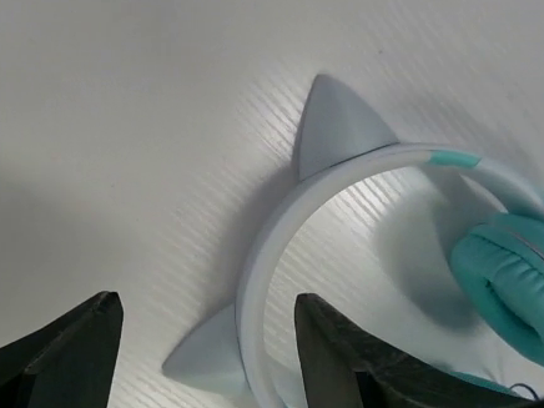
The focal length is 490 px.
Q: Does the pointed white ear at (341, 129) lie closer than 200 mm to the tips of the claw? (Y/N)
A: Y
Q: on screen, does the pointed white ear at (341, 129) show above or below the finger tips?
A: above
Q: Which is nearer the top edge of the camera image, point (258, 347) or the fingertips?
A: the fingertips
